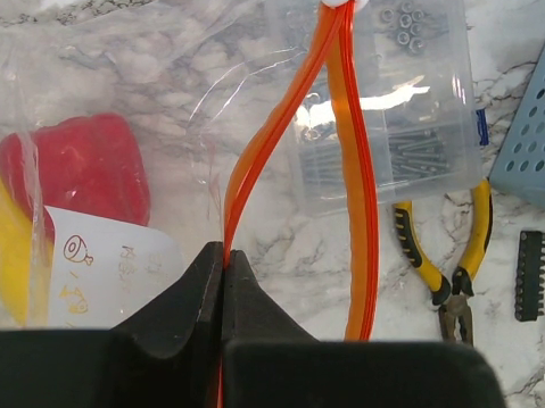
Compute the depth of the surface at column 407, row 177 in camera coordinates. Measure in cm. Answer: 34.2cm
The surface at column 246, row 304: more than 5cm from the lens or not? Answer: Yes
How far off is the surface at column 146, row 34 from whoever took this picture (cm)? Answer: 31.7cm
